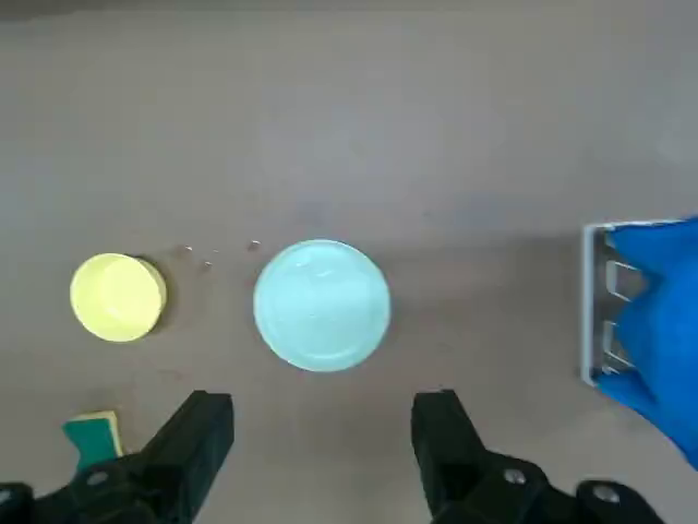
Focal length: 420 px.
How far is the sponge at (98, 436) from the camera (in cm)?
63.0
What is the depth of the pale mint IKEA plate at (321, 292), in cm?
57.4
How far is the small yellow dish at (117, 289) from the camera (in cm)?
55.5
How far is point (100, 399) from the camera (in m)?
0.620
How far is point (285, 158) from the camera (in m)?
0.562
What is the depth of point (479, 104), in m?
0.546
